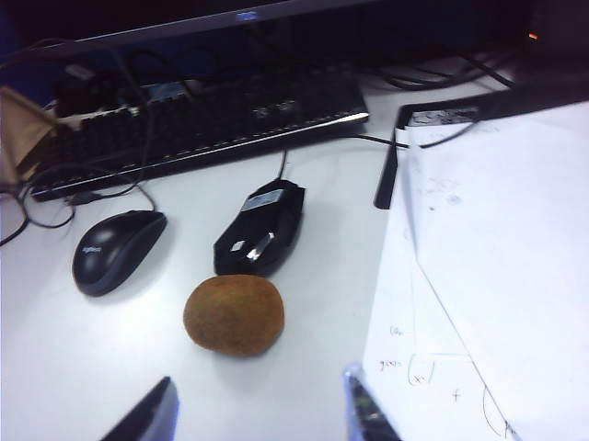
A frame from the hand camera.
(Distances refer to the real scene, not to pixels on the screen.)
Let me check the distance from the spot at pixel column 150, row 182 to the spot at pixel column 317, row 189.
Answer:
roughly 22.0 cm
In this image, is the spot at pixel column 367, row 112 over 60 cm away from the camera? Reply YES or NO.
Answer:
NO
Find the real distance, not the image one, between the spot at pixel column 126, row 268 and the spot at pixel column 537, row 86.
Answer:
roughly 49.8 cm
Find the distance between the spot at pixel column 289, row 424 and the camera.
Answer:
roughly 26.6 cm
